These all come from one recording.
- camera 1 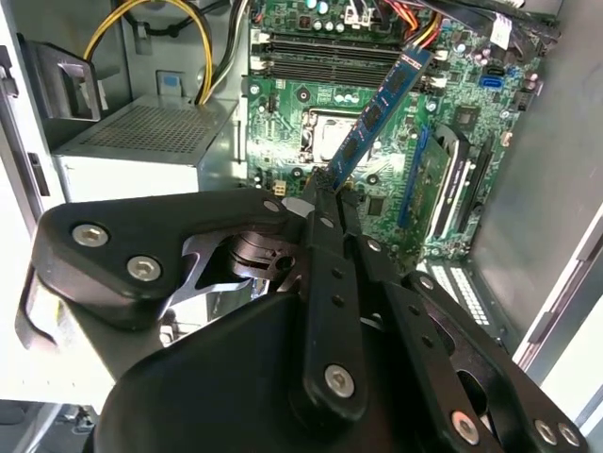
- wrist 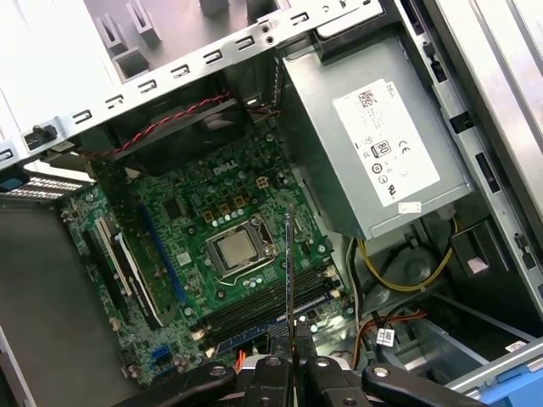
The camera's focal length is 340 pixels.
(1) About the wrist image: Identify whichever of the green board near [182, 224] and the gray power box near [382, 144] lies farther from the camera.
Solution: The green board.
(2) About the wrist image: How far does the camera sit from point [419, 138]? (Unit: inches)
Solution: 8.7 inches.
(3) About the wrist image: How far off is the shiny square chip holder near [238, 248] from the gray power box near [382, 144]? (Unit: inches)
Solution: 7.5 inches.
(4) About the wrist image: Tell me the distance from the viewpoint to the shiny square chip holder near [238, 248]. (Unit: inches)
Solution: 14.0 inches.
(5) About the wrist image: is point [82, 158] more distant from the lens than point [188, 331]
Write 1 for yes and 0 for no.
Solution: 0
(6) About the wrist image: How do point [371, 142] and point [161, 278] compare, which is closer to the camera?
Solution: Point [371, 142].
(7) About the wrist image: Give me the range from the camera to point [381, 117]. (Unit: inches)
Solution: 8.8 inches.
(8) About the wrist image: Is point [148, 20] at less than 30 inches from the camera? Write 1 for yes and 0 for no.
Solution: 1
